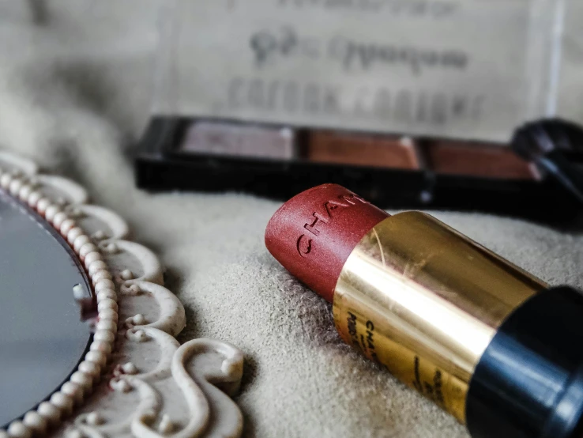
Width of the gold metal casing please. No need to be exact.

0.02 m.

From this vantage point, how far off is the eyeshadow palette?
(A) 0.34 m (B) 0.16 m

(B)

Measure the red lipstick seen at (319, 233) to the eyeshadow palette seen at (347, 168), straight line.
(A) 0.03 m (B) 0.04 m (C) 0.09 m (D) 0.06 m

(B)

Is the red lipstick seen at (319, 233)'s width bigger than 0.025 m?
(A) No (B) Yes

(A)

Determine the length of the eyeshadow palette.
(A) 0.33 m (B) 0.71 m (C) 0.16 m (D) 0.07 m

(D)

